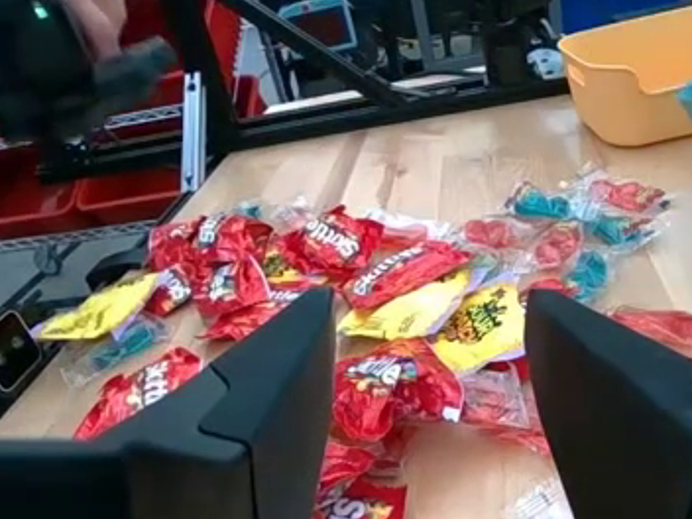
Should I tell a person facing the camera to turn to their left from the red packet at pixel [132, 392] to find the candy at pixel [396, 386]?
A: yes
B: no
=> A
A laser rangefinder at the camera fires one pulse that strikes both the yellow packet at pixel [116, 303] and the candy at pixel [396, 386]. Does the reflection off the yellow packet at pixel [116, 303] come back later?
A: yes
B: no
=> A
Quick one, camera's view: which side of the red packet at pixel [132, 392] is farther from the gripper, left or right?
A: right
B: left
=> B
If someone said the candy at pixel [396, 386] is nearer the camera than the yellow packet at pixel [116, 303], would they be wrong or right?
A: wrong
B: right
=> B
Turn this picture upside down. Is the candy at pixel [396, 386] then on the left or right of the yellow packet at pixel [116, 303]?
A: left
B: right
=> A
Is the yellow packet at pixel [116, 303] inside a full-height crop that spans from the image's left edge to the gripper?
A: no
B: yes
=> B
